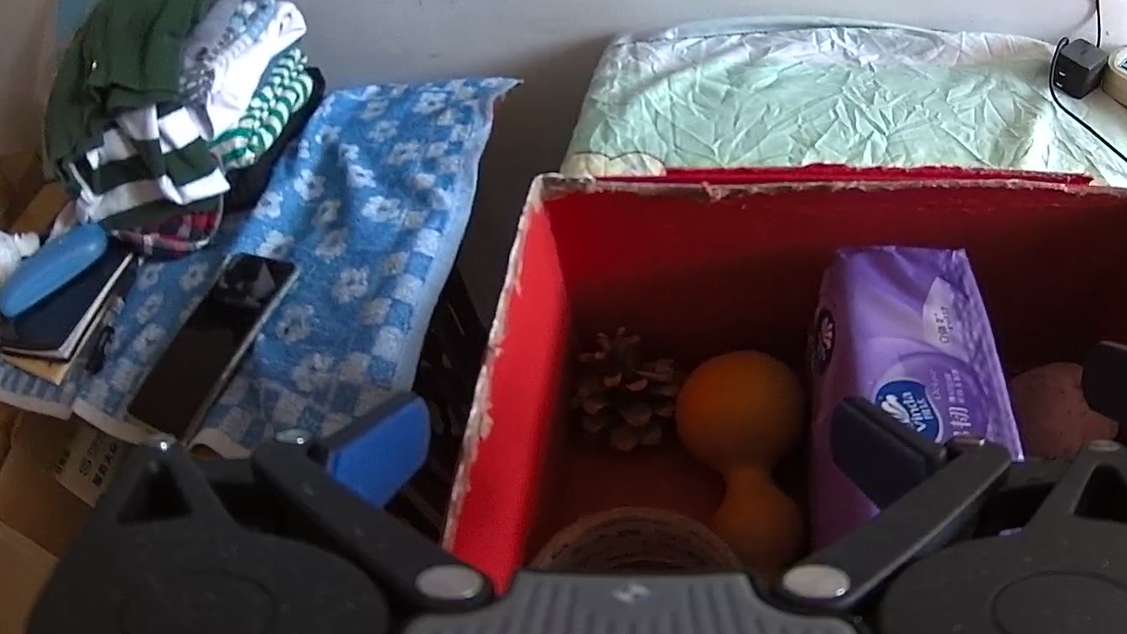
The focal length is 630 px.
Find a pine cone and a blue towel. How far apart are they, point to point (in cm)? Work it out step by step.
Pine cone: pixel (622, 400), depth ~ 26.6 cm
Blue towel: pixel (383, 211), depth ~ 44.8 cm
Difference across the image ~ 20.9 cm
Depth difference = 44.8 - 26.6 = 18.2 cm
Total distance = sqrt(difference across the image**2 + depth difference**2) = sqrt(20.9**2 + 18.2**2) = 27.7 cm
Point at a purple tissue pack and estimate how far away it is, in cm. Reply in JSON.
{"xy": [911, 345], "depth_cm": 20.2}
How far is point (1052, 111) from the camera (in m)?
0.466
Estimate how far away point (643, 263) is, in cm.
25.6
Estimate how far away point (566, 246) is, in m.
0.254
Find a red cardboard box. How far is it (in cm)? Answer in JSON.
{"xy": [534, 329], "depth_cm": 22.0}
